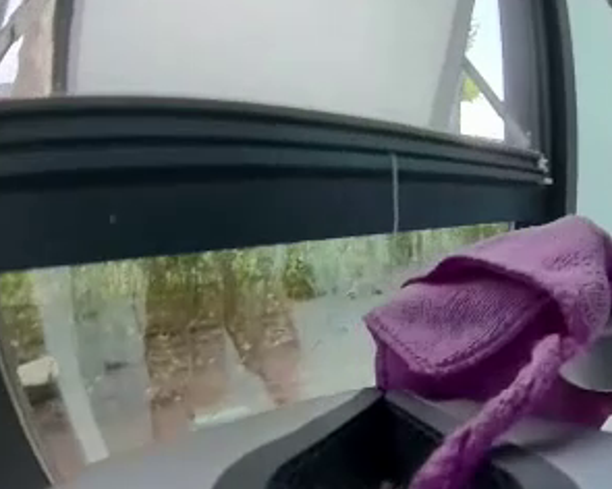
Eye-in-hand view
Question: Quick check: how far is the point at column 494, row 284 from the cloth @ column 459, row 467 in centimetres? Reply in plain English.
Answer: About 5 cm, straight-line.

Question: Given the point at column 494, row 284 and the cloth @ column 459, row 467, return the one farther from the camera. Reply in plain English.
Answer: I'd go with the point at column 494, row 284.

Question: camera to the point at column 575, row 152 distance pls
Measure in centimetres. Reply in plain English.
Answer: Roughly 46 cm from the viewpoint.

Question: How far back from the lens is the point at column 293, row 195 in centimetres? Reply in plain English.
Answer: Looks like 29 cm.

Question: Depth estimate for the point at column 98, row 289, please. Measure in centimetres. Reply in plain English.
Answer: Estimated at 33 cm.

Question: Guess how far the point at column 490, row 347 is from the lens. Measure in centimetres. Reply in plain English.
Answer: Estimated at 7 cm.

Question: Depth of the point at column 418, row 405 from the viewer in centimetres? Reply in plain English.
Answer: Its depth is about 7 cm.

